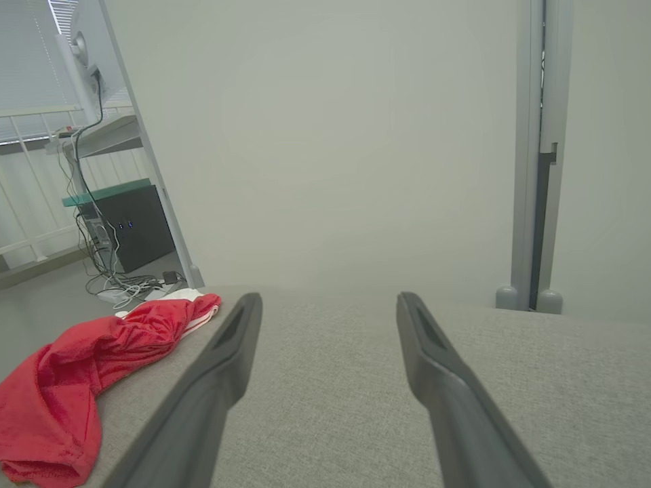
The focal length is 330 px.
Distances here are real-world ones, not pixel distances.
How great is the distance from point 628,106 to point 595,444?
0.498m

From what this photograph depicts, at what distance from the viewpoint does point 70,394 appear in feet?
0.936

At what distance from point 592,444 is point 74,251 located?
115.99 inches

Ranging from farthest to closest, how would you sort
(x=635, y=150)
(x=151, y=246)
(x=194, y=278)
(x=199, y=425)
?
(x=151, y=246) > (x=194, y=278) > (x=635, y=150) > (x=199, y=425)

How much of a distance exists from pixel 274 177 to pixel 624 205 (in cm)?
67.5

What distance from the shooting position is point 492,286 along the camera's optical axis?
25.85 inches

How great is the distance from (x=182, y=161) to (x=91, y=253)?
145.1 cm

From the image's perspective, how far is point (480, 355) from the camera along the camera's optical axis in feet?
0.941

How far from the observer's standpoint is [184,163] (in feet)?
3.189

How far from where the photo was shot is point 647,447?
0.181 metres

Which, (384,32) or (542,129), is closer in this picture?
(542,129)

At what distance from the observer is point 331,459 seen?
0.210 metres

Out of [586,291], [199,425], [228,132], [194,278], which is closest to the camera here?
[199,425]

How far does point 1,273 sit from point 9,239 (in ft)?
0.754

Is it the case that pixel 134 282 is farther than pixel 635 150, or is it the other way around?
pixel 134 282

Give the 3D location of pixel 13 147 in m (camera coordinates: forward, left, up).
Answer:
(2.178, 2.054, 0.640)

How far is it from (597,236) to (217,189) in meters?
0.858

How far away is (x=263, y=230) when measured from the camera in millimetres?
912

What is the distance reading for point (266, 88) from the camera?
75.6 centimetres

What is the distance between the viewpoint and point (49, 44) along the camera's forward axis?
7.650 feet

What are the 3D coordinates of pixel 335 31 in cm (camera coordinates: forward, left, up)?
(64.6, -1.8, 39.1)

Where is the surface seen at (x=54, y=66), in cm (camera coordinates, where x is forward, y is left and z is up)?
(236.1, 189.9, 124.4)

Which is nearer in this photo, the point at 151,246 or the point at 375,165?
the point at 375,165
